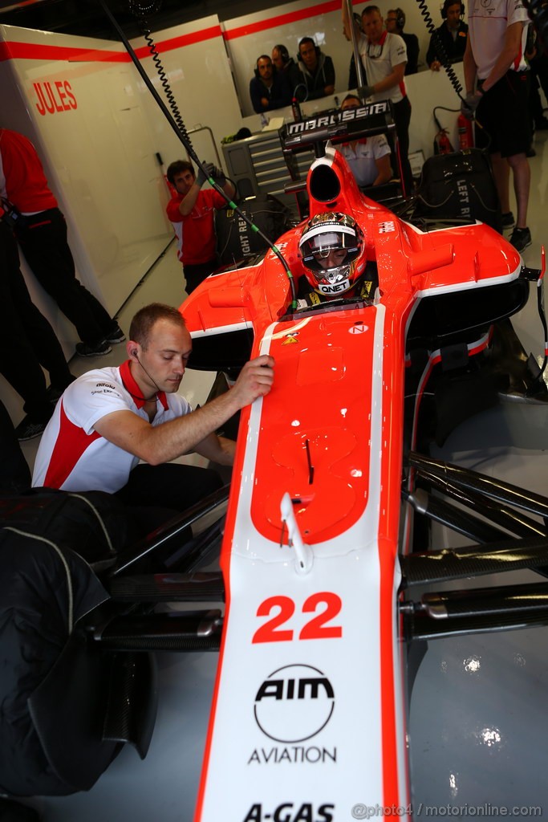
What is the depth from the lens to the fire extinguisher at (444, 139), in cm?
758.2
